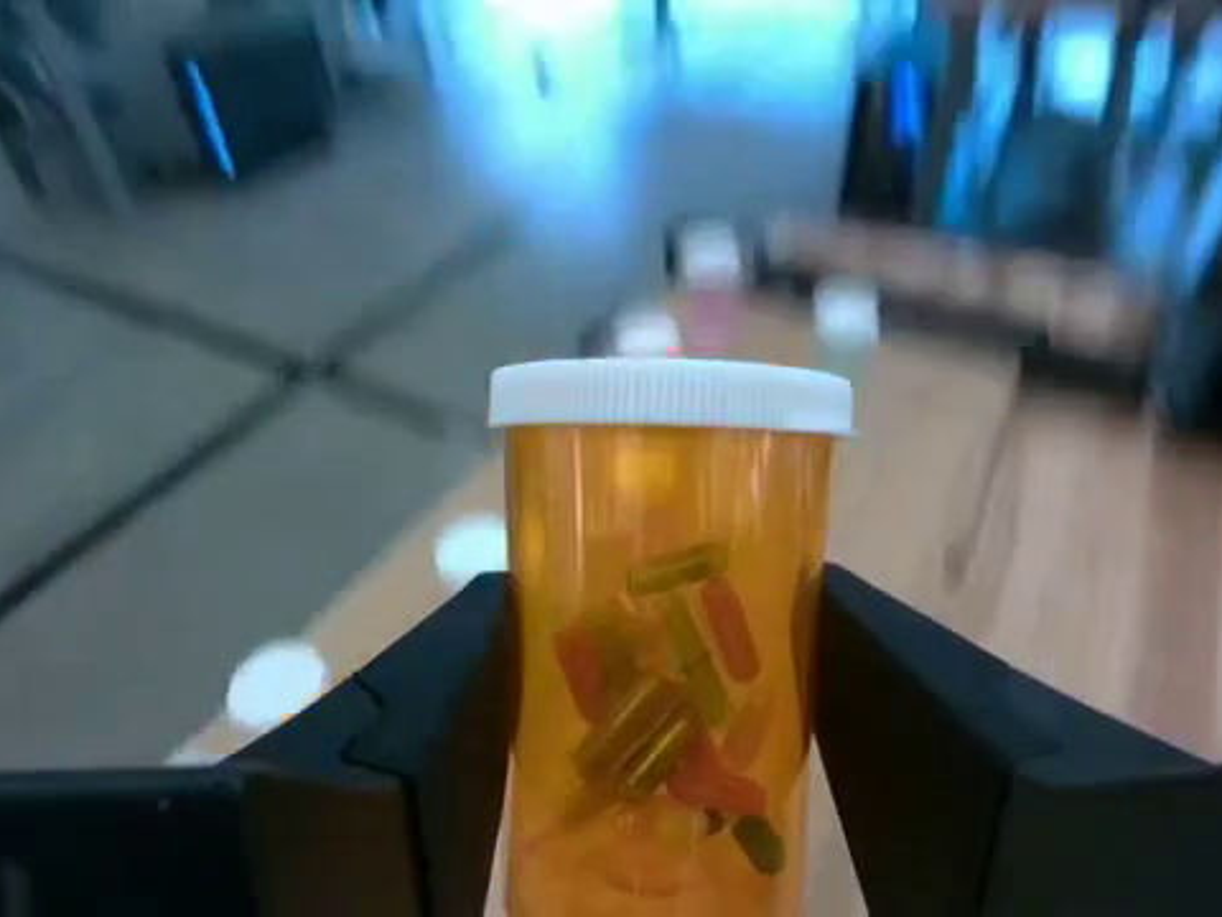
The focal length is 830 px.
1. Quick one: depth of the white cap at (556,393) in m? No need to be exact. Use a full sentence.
The depth of the white cap at (556,393) is 0.09 meters.
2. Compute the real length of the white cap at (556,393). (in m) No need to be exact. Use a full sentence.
The object referred to as the white cap at (556,393) is roughly 0.04 meters long.
